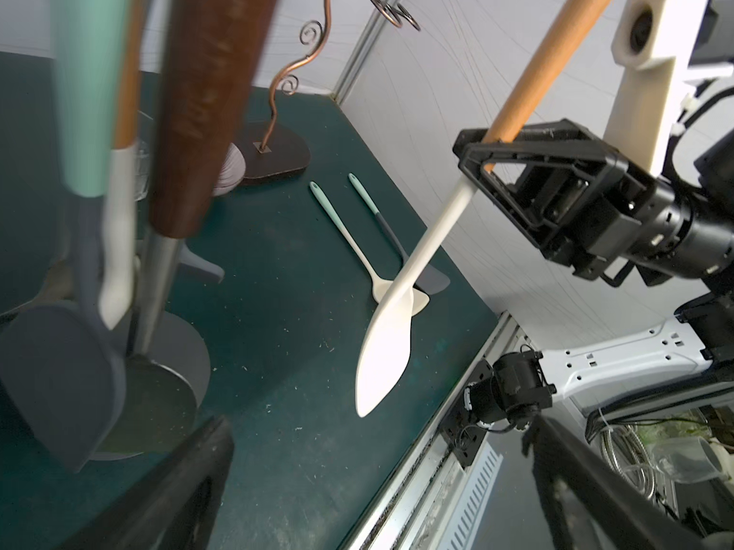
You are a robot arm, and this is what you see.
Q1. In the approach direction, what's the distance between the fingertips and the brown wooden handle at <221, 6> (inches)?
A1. 0.7 in

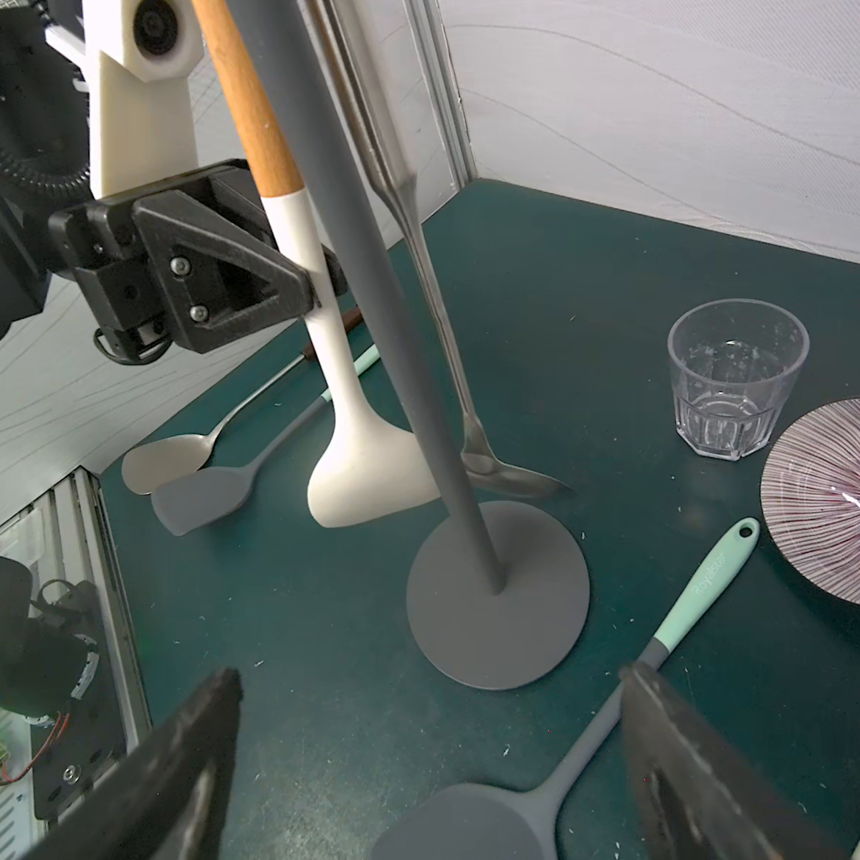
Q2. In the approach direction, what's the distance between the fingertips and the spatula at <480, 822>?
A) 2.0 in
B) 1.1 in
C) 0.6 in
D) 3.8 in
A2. D

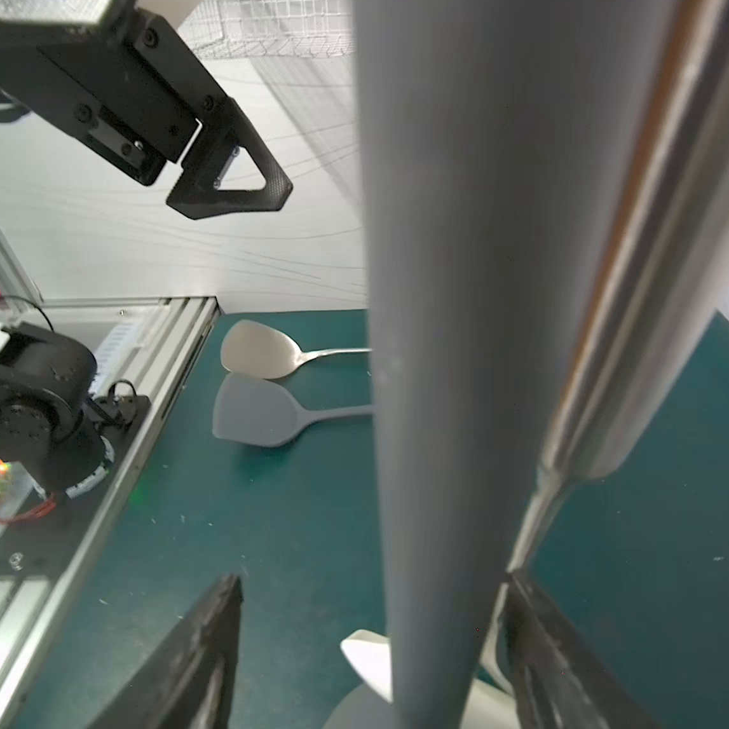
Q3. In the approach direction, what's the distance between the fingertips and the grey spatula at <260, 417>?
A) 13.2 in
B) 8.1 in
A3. A

